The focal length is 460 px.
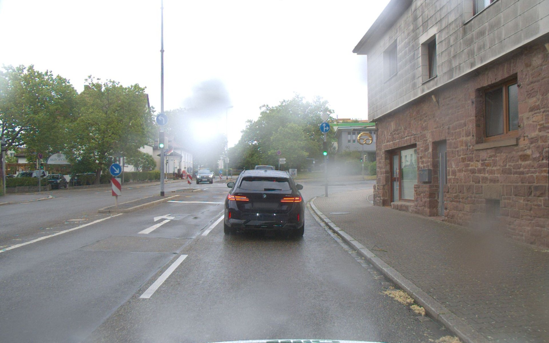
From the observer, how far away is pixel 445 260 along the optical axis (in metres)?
7.44

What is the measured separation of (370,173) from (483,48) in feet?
207

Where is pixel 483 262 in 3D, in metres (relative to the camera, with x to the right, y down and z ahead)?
(3.17, 1.38, 7.15)

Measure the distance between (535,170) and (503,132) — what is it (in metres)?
1.72

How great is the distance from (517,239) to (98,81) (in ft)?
150

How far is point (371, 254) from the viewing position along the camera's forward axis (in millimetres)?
8280

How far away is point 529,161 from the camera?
8718 millimetres

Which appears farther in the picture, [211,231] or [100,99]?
[100,99]

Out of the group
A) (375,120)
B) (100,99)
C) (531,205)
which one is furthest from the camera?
(100,99)

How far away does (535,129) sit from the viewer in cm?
853

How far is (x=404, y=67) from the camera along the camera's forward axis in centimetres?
1470

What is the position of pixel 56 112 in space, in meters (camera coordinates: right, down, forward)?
(-23.54, -5.65, 48.94)

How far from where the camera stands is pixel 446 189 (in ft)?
39.6

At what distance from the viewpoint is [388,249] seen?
8.65 m

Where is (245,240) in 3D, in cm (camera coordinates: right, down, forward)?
(-71, 147, 987)

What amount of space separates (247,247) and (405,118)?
8065mm

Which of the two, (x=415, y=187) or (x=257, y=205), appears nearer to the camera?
(x=257, y=205)

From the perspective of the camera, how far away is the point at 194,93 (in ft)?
77.6

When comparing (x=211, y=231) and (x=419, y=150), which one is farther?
(x=419, y=150)

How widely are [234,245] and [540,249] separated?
5.73 m

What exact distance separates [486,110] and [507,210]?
98.1 inches

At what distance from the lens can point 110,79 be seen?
47.6 meters

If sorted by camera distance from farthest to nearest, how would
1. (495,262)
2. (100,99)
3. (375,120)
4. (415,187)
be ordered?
(100,99) > (375,120) > (415,187) > (495,262)
